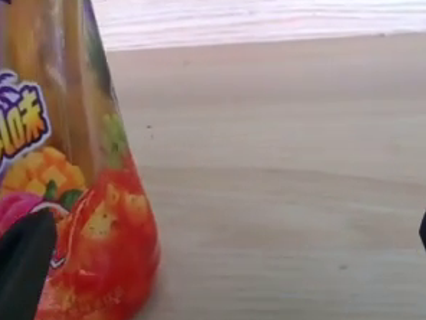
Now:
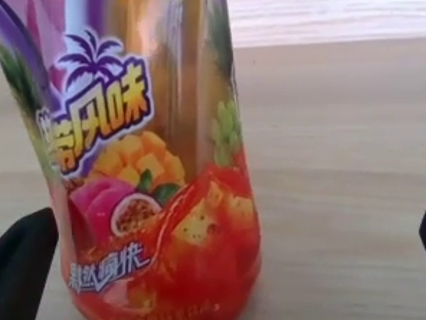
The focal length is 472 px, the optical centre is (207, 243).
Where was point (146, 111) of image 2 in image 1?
[44, 130]
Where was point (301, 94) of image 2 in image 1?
[224, 94]
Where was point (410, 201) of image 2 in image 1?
[301, 194]
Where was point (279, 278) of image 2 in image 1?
[184, 267]
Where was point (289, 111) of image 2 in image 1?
[212, 111]
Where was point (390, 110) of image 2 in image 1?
[302, 109]
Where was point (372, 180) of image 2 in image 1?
[276, 176]
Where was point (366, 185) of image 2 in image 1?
[270, 180]
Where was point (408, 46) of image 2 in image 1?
[327, 47]
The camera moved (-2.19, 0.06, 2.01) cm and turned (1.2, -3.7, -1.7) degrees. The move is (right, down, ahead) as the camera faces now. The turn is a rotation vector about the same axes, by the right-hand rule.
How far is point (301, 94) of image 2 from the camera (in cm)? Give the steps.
Same point in image 1: (224, 94)
Lens distortion: small
Corrected for the turn = (224, 94) rotated by (-1.2, 3.7, 1.7) degrees = (259, 105)
Disparity in x = 259 − 301 = -42 px
Pixels from centre = 259 − 207 = 52 px
Depth = (focal length × move right − pixels from centre × move ahead) / disparity = (472 × (-2.19) − 52 × 2.01) / (-42) = (-1033.68 − 104.52) / (-42) = -1138.2 / (-42) = 27.1 cm
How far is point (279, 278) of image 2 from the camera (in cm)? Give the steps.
Same point in image 1: (184, 267)
Lens distortion: small
Corrected for the turn = (184, 267) rotated by (-1.2, 3.7, 1.7) degrees = (214, 277)
Disparity in x = 214 − 279 = -65 px
Pixels from centre = 214 − 207 = 7 px
Depth = (focal length × move right − pixels from centre × move ahead) / disparity = (472 × (-2.19) − 7 × 2.01) / (-65) = (-1033.68 − 14.07) / (-65) = -1047.75 / (-65) = 16.1 cm
